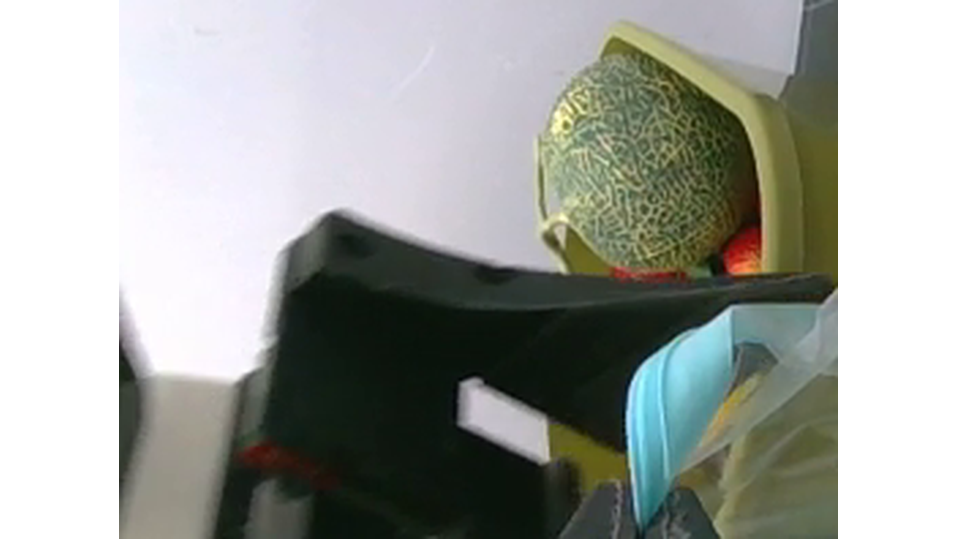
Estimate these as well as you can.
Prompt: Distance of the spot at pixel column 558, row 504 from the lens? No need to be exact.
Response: around 0.26 m

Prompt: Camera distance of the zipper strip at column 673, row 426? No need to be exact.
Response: around 0.14 m

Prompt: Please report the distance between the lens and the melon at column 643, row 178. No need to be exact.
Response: around 0.53 m

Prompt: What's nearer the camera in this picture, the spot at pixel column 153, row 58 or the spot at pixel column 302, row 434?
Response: the spot at pixel column 302, row 434

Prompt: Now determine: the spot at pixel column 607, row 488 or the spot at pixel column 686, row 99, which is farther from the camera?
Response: the spot at pixel column 686, row 99

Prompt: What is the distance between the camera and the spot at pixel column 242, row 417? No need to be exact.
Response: around 0.23 m

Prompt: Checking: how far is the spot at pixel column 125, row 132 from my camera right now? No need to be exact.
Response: around 0.80 m

